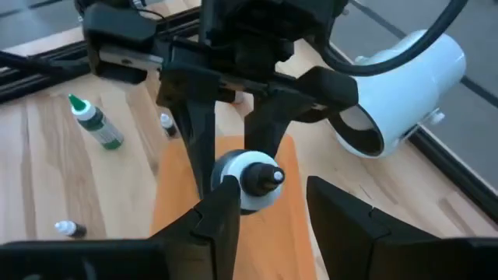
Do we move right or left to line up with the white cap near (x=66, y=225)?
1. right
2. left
2. left
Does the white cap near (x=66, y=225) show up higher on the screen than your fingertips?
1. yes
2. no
2. no
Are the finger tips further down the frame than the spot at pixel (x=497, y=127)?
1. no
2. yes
2. yes
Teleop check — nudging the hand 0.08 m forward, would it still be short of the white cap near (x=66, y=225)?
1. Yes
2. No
1. Yes
